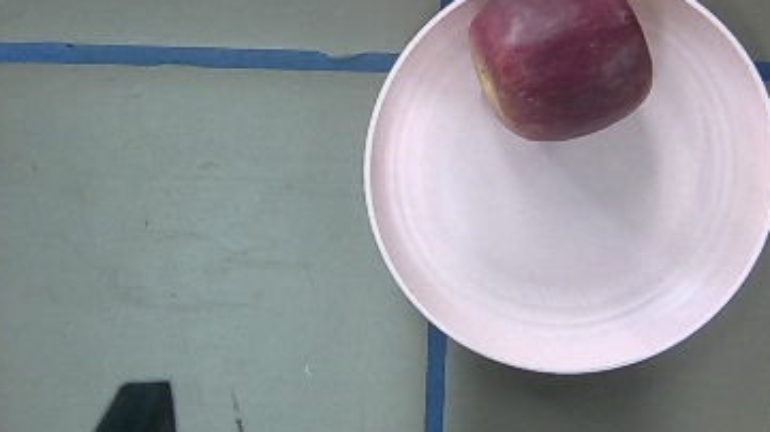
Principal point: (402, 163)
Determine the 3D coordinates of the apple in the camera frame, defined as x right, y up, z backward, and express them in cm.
6.5, 5.0, -41.7
